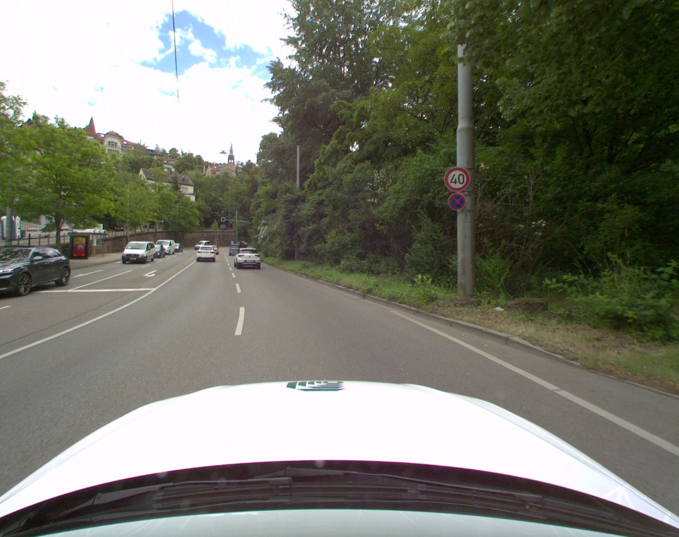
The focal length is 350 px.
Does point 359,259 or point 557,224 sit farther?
point 359,259

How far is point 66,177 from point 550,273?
26.7 meters

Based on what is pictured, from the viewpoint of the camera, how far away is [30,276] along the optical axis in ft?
37.7

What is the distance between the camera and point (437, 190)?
1141cm

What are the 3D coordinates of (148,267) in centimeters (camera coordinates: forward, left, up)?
(2563, 1486, 10)

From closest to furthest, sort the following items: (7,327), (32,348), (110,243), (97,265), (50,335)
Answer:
(32,348)
(50,335)
(7,327)
(97,265)
(110,243)

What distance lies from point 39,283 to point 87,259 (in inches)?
857

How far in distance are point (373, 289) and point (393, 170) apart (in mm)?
8136

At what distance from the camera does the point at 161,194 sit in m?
53.4

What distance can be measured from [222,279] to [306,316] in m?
10.3

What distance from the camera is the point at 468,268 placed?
9.95 meters

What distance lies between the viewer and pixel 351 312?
8.57m

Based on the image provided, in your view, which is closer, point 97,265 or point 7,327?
point 7,327

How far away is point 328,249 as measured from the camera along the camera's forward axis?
18.3 m

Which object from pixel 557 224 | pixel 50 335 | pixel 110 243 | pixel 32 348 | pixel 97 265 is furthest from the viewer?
pixel 110 243

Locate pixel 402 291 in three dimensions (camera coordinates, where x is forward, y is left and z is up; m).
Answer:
(9.50, -1.62, -0.60)

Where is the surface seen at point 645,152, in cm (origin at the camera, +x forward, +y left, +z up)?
(1180, -969, 369)

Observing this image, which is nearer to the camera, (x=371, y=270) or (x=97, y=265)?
(x=371, y=270)

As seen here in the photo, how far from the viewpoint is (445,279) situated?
10.6 metres

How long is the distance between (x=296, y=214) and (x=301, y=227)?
2.36m

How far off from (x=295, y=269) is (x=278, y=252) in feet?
37.3

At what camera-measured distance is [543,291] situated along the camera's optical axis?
32.9 feet

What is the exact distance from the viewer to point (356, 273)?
43.6ft
